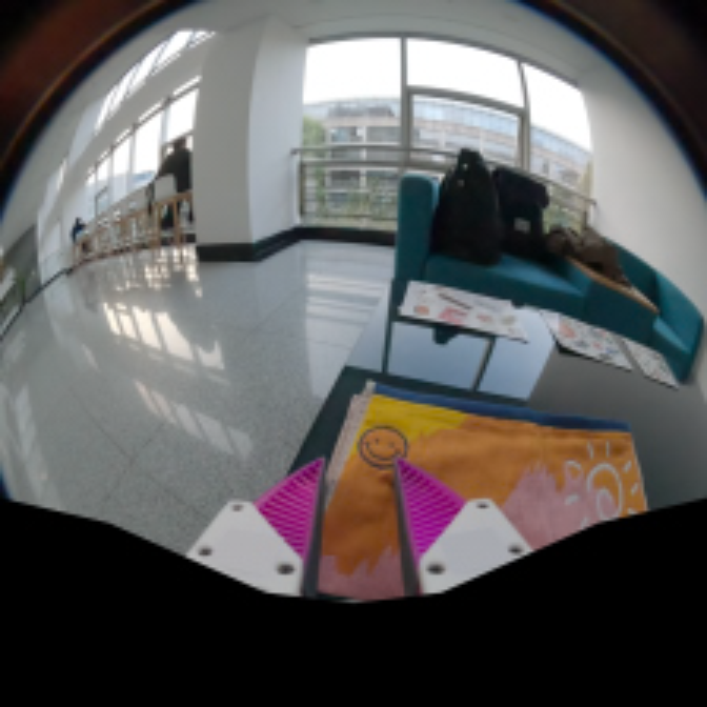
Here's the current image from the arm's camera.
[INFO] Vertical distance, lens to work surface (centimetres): 19.7
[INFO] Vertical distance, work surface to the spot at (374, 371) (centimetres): 0.0
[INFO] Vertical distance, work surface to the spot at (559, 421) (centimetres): 1.7
